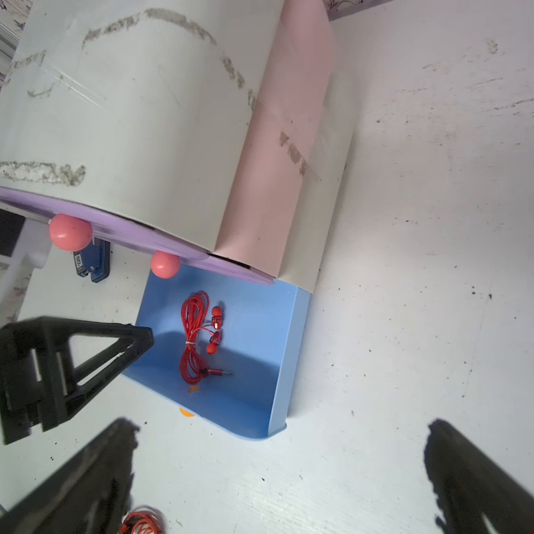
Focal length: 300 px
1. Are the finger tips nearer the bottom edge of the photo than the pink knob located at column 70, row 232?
yes
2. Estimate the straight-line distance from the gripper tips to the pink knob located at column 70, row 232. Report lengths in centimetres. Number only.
15.5
